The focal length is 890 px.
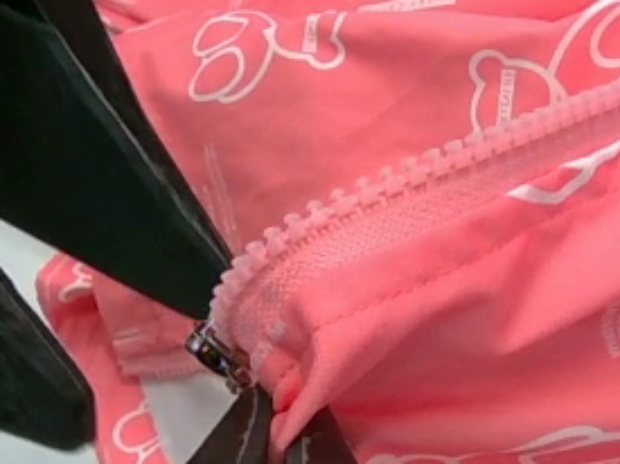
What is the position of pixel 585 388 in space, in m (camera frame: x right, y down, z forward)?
(0.043, 0.025, 0.137)

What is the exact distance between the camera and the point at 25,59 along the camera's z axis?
0.583 ft

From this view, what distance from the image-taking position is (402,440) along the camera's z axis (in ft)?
0.454

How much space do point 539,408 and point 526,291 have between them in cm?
2.4

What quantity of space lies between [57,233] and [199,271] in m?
0.039

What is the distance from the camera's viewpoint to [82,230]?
7.54 inches

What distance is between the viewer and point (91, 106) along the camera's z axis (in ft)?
0.572

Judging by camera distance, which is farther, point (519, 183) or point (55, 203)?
point (55, 203)

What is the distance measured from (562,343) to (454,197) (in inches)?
1.23

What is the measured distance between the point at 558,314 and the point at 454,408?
0.99 inches

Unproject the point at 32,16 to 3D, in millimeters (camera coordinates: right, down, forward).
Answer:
(-53, -41, 173)

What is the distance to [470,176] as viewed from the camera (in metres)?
0.123

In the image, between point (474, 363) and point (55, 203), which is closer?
point (474, 363)

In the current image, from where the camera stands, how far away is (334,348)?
0.115m

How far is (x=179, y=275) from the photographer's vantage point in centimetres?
18.2

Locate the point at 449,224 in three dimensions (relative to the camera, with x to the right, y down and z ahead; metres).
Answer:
(0.019, -0.001, 0.122)

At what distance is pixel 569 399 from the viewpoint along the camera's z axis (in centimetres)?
13.7

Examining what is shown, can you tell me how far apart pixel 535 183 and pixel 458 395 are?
3.5cm

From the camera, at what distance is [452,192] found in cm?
12.2

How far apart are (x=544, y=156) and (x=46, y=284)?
23.0cm
